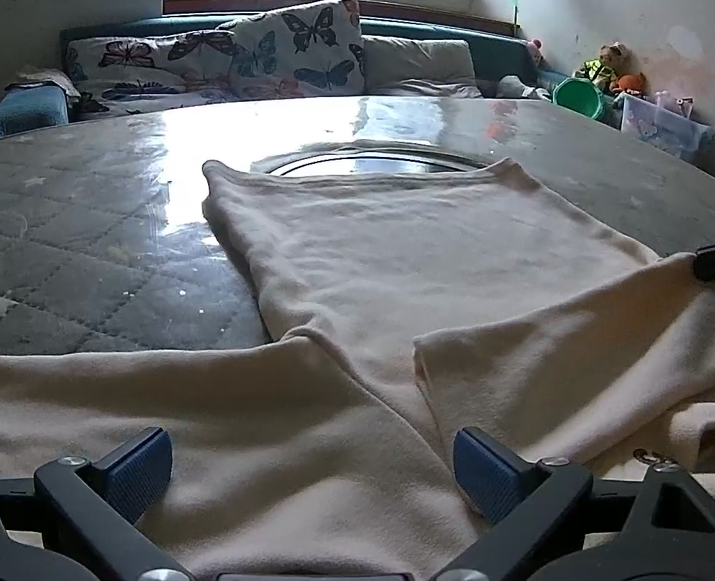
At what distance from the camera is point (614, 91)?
83.23 inches

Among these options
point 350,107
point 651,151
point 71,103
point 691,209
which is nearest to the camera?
point 691,209

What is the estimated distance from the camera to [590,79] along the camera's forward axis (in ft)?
7.294

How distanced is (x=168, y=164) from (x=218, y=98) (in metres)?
1.402

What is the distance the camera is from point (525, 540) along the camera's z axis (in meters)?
0.072

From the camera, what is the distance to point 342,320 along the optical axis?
22.9 centimetres

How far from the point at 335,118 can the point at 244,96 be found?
1.333m

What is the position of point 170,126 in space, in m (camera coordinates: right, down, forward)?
(-0.192, -0.174, 0.492)

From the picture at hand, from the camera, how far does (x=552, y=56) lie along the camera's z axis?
2.505 meters

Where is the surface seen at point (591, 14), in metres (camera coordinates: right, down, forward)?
(1.241, -1.440, 2.195)

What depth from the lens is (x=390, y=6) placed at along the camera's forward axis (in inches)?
92.70

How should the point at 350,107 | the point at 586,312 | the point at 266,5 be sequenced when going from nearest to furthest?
the point at 586,312, the point at 350,107, the point at 266,5

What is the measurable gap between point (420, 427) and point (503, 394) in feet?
0.111

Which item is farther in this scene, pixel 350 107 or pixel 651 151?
pixel 651 151

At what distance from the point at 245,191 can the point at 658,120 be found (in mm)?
2095

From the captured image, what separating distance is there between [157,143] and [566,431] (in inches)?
16.52

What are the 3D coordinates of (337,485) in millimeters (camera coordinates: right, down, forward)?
(-6, 61, 153)

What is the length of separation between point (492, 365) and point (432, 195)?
217 millimetres

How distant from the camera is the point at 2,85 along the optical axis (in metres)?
1.482

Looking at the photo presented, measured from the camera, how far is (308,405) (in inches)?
7.03

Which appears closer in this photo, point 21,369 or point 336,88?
point 21,369

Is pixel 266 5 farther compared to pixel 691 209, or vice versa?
pixel 266 5

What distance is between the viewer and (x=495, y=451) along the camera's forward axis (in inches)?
4.70
